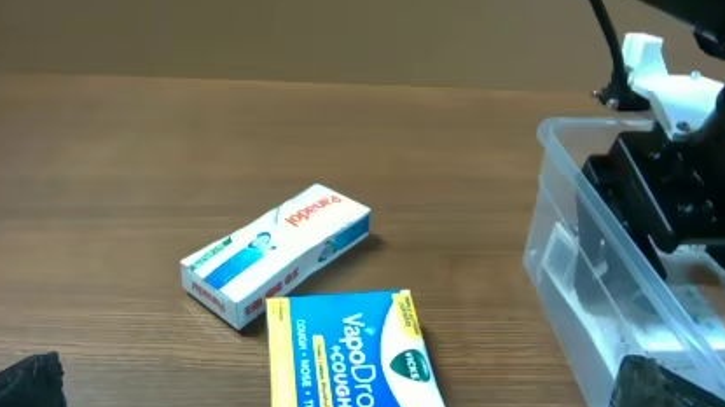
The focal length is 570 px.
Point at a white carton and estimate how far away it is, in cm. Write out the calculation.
Position in the image: (257, 262)
Edges: (256, 221), (299, 280)
Apparent size = sqrt((299 - 256)^2 + (280 - 221)^2) = 73 px
Real size: about 4.6 cm
Depth = focal length * real size / apparent size = 570 * 4.6 / 73 = 35.9 cm
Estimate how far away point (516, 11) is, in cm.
57.8
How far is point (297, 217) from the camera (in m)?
0.365
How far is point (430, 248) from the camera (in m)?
0.390
